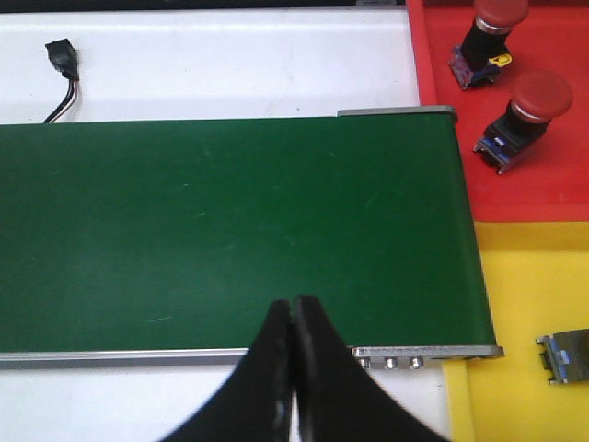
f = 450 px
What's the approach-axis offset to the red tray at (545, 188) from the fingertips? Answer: ~240 millimetres.
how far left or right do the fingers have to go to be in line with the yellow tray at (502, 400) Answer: Right: 130 millimetres.
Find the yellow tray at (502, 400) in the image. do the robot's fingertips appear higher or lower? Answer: Higher.
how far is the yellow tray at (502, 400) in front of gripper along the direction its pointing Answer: ~134 millimetres.
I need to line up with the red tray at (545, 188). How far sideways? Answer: Right: 191 millimetres.
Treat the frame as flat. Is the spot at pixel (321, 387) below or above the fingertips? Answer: Below.
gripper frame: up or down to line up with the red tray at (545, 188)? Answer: Down.
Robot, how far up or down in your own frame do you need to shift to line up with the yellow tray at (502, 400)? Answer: Down: 145 millimetres.
